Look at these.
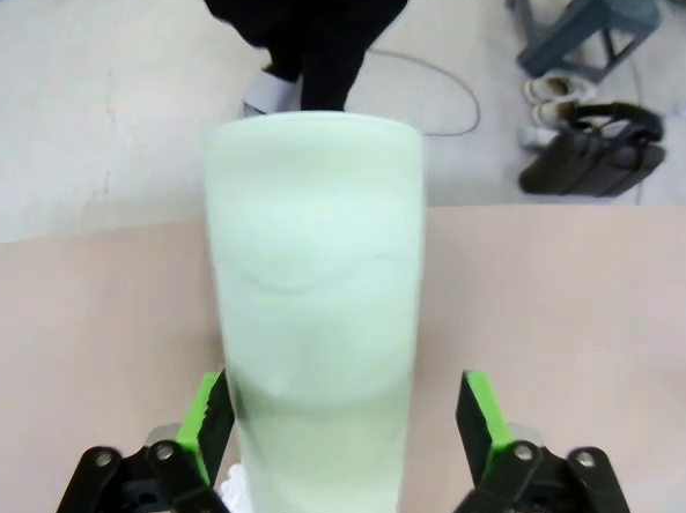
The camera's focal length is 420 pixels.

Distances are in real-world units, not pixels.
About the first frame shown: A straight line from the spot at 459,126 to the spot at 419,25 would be 34.1 centimetres long.
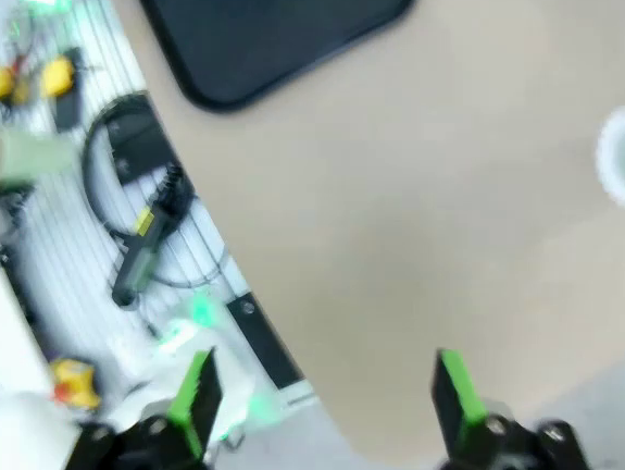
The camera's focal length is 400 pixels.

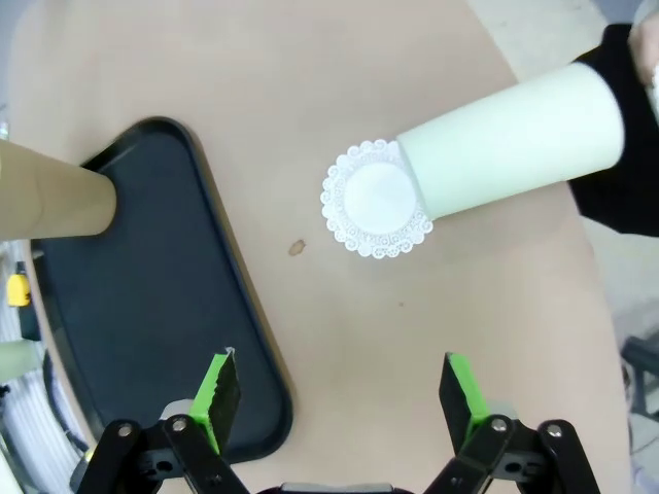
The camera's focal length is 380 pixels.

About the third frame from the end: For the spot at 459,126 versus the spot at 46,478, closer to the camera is the spot at 46,478.
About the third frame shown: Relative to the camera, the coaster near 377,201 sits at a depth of 29.6 centimetres.
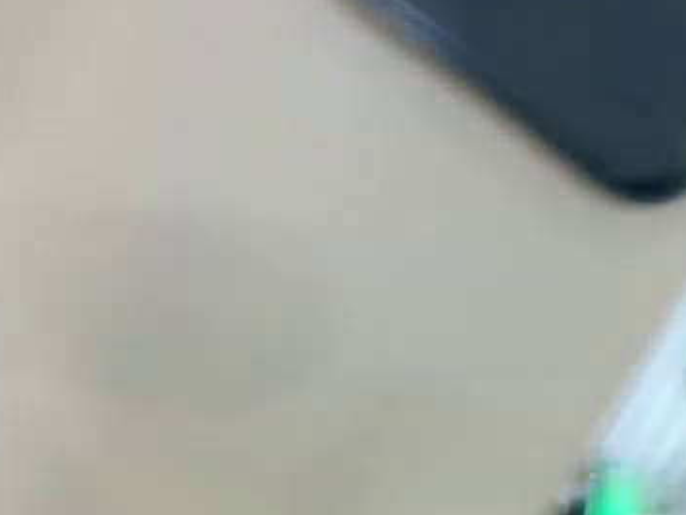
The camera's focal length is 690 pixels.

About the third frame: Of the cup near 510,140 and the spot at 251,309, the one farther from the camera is the spot at 251,309.
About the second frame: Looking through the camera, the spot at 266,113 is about 37.4 centimetres away.
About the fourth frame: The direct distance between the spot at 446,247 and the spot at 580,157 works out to 8.7 centimetres.
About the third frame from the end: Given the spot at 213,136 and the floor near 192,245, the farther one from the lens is the floor near 192,245.
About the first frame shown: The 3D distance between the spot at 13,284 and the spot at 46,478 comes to 12.8 centimetres.
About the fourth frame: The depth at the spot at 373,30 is 32.9 centimetres.
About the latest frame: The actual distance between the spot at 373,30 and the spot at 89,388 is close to 21.6 centimetres.
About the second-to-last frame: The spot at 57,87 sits 40.8 centimetres from the camera.
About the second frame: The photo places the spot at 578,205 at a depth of 31.0 centimetres.
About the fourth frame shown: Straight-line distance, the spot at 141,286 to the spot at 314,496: 13.7 centimetres.
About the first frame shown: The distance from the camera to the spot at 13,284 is 20.7 centimetres.
